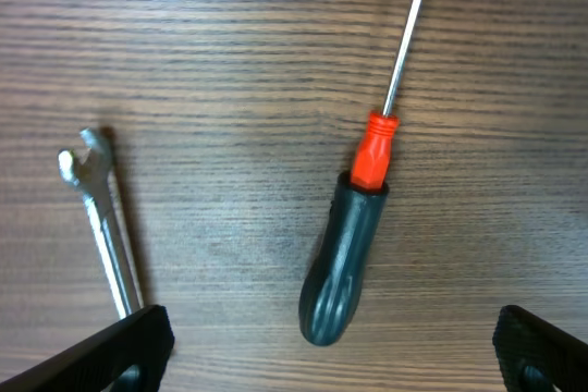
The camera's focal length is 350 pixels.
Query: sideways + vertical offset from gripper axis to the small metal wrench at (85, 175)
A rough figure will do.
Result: Left by 8 cm, up by 3 cm
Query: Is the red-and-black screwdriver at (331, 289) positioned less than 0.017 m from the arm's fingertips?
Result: No
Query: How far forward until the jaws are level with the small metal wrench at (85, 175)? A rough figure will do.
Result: 4 cm
